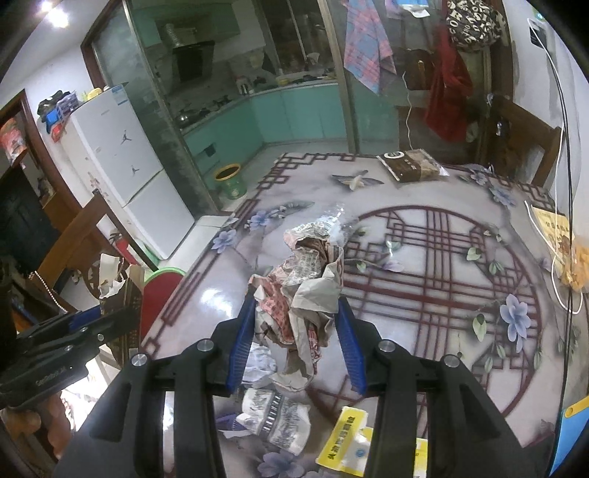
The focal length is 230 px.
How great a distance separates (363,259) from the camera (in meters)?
0.360

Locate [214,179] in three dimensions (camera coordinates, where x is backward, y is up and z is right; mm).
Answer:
(-2071, 679, -803)

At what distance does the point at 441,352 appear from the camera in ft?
0.746

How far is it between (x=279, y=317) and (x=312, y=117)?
268.4cm

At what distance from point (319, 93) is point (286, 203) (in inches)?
86.16

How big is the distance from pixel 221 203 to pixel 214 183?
26.1 cm

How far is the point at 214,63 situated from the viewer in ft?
7.091

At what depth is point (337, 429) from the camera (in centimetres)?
17.5

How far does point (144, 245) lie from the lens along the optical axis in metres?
1.574

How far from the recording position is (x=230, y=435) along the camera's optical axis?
0.695 feet

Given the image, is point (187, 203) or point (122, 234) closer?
point (122, 234)

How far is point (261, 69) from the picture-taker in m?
2.364

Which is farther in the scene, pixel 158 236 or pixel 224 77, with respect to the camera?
pixel 224 77

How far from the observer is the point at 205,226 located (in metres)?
1.878

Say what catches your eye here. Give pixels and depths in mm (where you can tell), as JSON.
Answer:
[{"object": "yellow packet", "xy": [344, 445]}, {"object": "crumpled white wrapper", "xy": [274, 419], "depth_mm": 189}, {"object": "crumpled paper wad", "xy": [302, 290], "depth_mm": 98}, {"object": "orange snack bag", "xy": [574, 264]}, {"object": "white cable", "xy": [555, 289]}]

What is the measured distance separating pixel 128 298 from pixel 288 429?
20.0cm

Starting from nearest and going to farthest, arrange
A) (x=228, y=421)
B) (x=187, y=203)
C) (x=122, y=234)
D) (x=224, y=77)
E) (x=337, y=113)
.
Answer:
(x=228, y=421)
(x=122, y=234)
(x=187, y=203)
(x=337, y=113)
(x=224, y=77)

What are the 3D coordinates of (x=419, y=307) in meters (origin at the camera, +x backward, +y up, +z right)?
(-0.279, -0.085, 0.176)
